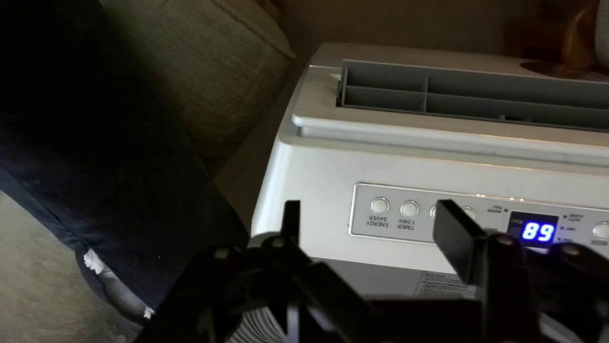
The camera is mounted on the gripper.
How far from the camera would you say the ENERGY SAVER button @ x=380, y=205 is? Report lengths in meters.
0.305 m

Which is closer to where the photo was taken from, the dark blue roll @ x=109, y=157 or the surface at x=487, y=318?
The surface at x=487, y=318

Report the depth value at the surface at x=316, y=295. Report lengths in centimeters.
8.8 cm

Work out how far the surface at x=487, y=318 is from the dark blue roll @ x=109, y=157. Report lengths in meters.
0.334 m

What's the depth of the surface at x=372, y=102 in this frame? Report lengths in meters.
0.352 m

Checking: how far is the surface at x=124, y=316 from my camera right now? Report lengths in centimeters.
37.3 cm

